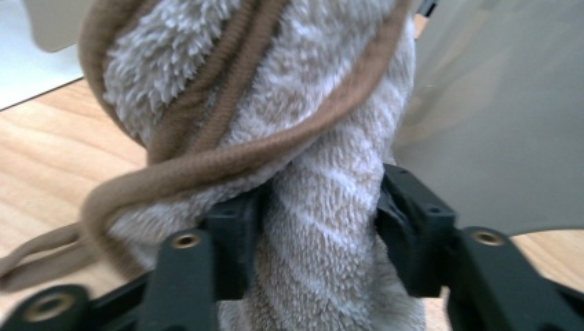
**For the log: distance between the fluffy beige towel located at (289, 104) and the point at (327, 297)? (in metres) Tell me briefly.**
Estimated: 0.047 m.

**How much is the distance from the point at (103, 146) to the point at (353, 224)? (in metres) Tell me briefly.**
Roughly 0.129 m.

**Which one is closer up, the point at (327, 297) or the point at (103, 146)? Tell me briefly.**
Should be the point at (327, 297).

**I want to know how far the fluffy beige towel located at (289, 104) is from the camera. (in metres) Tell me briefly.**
Somewhere near 0.073 m.

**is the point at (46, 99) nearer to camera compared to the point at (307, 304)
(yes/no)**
No

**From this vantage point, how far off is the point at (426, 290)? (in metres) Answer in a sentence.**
It's about 0.070 m away.

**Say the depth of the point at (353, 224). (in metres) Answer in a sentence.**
It's roughly 0.074 m from the lens.

